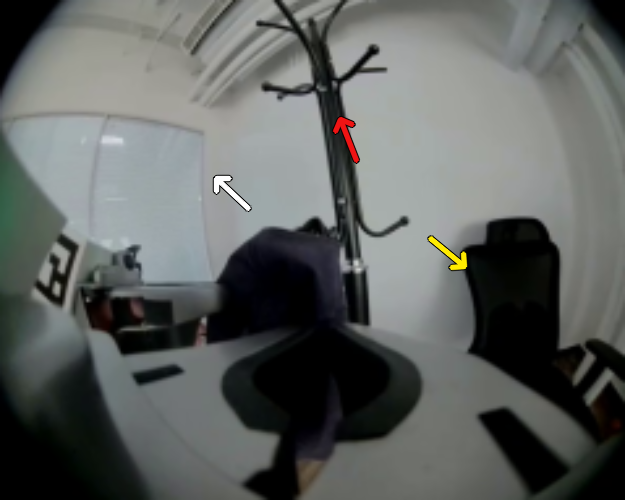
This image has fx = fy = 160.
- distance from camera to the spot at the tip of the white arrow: 60.0 inches
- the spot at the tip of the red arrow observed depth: 10.0 inches
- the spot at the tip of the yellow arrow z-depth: 21.8 inches
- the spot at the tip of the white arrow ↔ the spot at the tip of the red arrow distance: 69.9 inches
